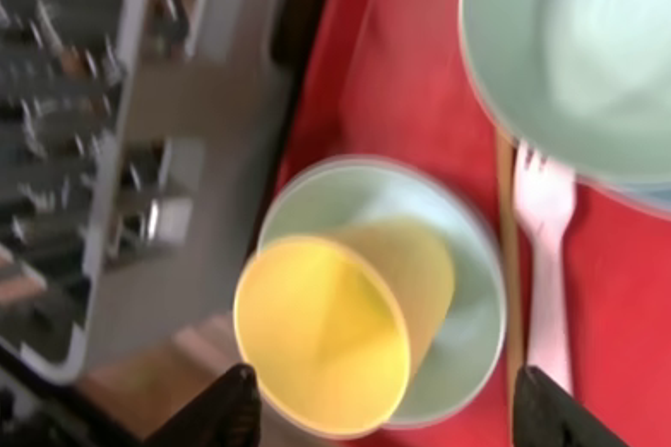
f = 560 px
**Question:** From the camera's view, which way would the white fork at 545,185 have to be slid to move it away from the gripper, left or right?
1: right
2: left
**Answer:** 1

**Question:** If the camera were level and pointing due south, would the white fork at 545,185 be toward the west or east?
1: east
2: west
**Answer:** 2

